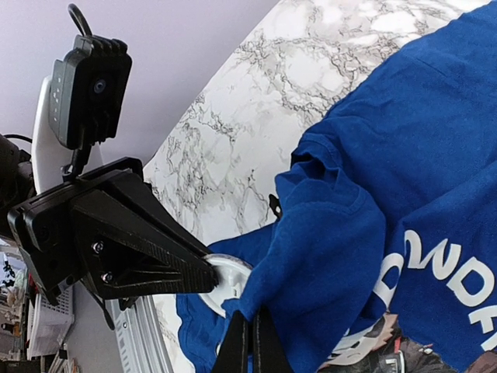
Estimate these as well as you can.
Q: teleop check: sideways distance from claw to the white lettering at (454, 287) (metres)? Count right as positive.
A: 0.129
